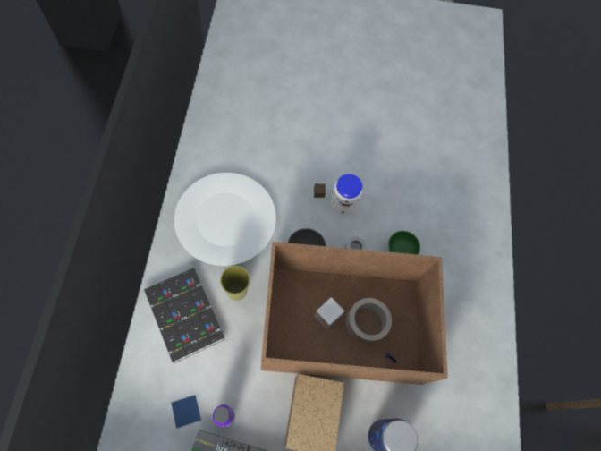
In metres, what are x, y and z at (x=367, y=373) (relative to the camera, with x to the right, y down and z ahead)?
(0.140, 0.312, 1.026)

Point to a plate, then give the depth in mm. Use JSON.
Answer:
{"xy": [224, 218], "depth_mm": 1266}

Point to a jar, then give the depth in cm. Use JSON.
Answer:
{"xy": [393, 436], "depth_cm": 96.7}

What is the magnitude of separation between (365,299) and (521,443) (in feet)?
4.30

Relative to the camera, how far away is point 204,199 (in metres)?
1.28

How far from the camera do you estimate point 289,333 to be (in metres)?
1.17

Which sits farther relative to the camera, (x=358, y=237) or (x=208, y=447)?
(x=358, y=237)

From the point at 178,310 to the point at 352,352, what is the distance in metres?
0.43

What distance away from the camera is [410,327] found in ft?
3.92

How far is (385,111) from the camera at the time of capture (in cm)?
144.1

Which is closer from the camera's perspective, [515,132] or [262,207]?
[262,207]

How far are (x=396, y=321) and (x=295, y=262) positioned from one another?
0.948 feet

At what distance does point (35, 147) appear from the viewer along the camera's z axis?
2.33 meters

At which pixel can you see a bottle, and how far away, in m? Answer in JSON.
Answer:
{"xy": [224, 415], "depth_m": 0.971}

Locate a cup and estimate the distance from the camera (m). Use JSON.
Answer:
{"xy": [235, 282], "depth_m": 1.201}

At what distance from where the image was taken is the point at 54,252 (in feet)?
7.01

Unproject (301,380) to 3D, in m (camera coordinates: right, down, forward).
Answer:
(0.003, 0.335, 1.044)

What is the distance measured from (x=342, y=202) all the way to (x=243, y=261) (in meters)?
0.29

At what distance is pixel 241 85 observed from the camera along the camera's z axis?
1439 mm

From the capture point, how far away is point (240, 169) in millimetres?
1330
